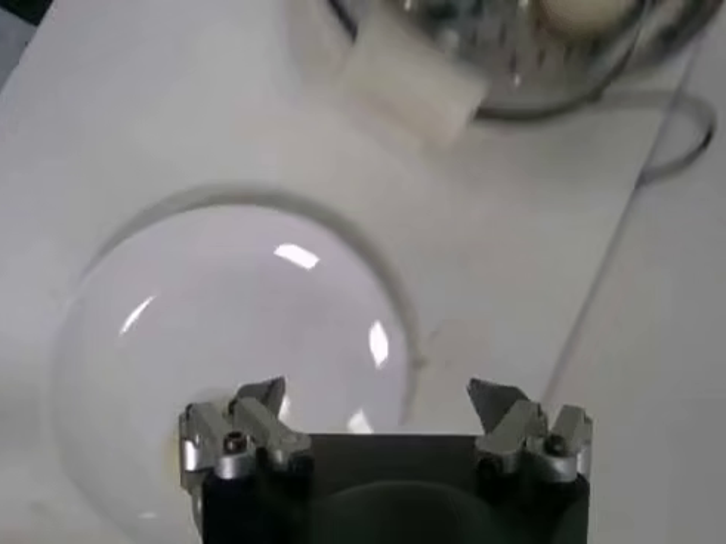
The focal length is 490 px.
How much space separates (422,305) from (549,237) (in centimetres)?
16.2

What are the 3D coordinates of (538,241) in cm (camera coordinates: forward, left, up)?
(52.7, -18.8, 3.2)

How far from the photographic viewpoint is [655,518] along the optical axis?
0.56 meters

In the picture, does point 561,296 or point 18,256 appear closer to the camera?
point 18,256

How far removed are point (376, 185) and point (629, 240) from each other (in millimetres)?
297

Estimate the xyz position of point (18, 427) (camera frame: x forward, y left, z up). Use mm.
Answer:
(403, 290, -131)

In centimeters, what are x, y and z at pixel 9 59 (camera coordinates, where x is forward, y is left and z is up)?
(85.4, 62.4, 37.4)

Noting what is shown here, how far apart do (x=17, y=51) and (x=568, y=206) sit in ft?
3.11

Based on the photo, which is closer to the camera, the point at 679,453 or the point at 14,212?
the point at 14,212

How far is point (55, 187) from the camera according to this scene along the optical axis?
41.0cm

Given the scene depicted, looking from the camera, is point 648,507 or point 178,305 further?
point 648,507

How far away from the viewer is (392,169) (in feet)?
1.59

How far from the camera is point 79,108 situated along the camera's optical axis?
41.4cm

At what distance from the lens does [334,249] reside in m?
0.44

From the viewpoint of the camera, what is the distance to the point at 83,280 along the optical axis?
40.6 centimetres

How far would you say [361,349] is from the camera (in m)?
0.46

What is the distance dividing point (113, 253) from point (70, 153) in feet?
0.31

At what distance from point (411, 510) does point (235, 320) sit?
341mm

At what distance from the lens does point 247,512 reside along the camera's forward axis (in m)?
0.13

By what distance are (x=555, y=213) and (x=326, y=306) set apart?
27.0cm

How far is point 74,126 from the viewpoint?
414 mm
